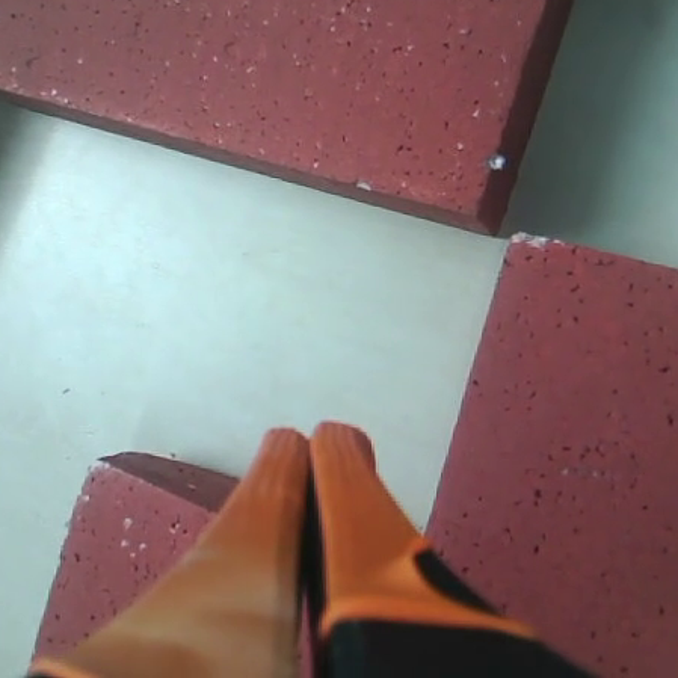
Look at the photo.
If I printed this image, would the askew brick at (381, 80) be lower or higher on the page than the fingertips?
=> higher
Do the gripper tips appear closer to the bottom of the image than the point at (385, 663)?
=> no
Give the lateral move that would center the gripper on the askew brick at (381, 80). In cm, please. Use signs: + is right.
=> +2.4
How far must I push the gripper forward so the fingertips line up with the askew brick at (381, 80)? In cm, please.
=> 15.8
